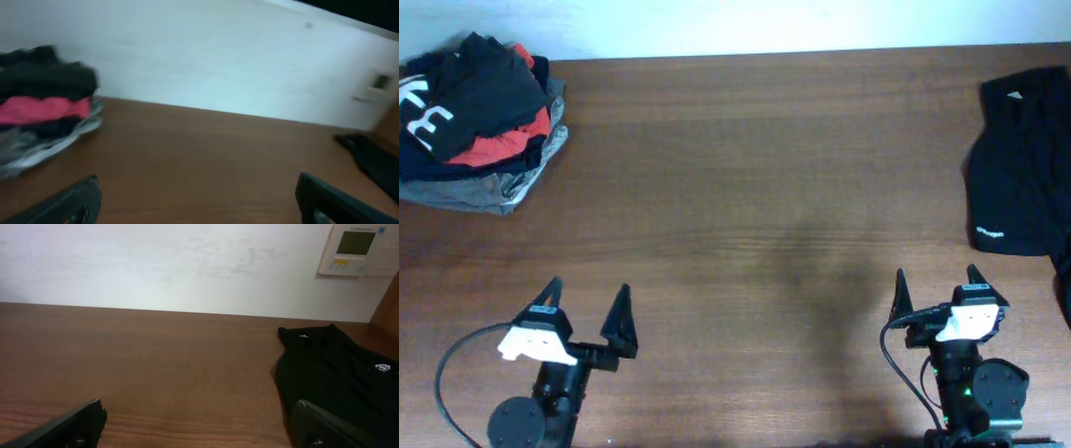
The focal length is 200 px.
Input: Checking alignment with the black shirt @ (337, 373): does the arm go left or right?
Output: right
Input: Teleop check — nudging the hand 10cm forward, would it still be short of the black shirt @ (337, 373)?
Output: yes
